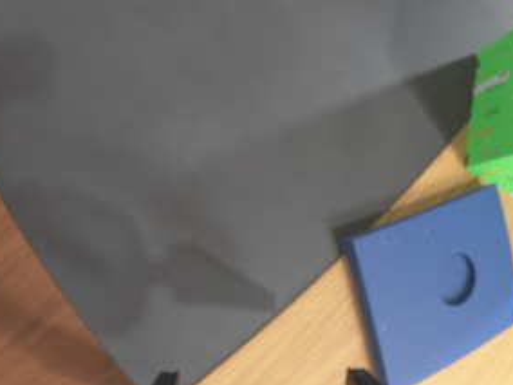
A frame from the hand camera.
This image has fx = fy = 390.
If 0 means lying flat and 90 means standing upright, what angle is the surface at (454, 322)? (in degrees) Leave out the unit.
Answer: 0
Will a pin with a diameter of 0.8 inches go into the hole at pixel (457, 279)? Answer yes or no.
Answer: yes
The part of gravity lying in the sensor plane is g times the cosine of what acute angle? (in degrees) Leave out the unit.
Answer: 78
